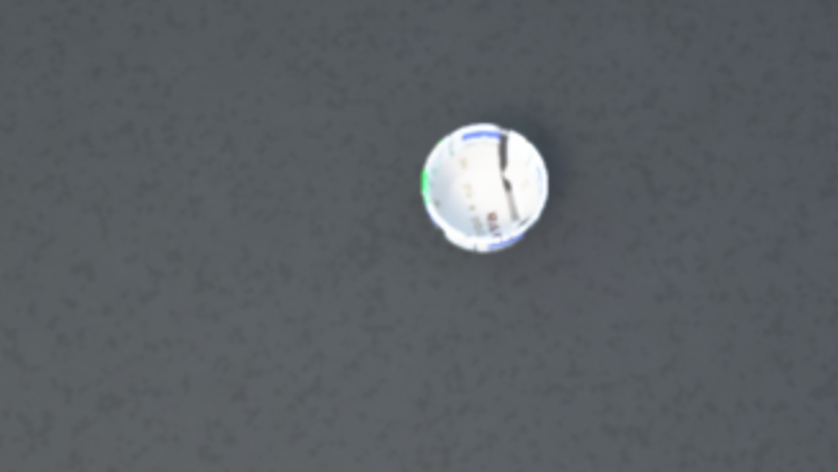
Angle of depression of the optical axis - 74°
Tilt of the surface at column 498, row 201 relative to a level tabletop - 0°
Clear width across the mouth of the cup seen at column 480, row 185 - 50 millimeters
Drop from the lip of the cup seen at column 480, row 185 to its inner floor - 35 millimeters
